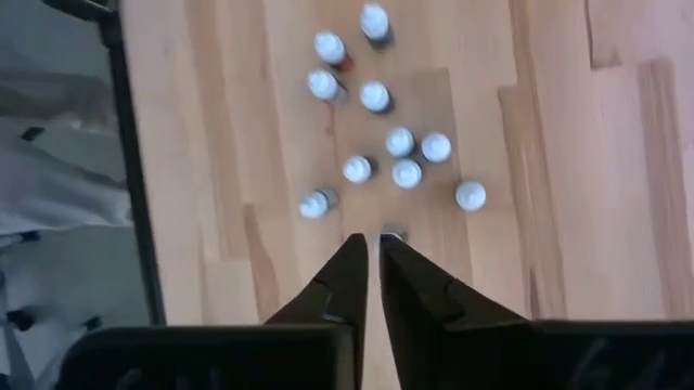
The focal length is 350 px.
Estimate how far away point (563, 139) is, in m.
0.233
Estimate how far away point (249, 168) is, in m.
0.294
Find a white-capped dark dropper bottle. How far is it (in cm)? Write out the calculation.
Pixel: (373, 96)
Opposite edges: (367, 107), (387, 87)
Apparent size = sqrt((387 - 367)**2 + (107 - 87)**2) = 28 px
Physical size ~ 1.8 cm
Depth = focal length * physical size / apparent size = 350 * 1.8 / 28 = 22.5 cm
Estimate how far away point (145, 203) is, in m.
0.324
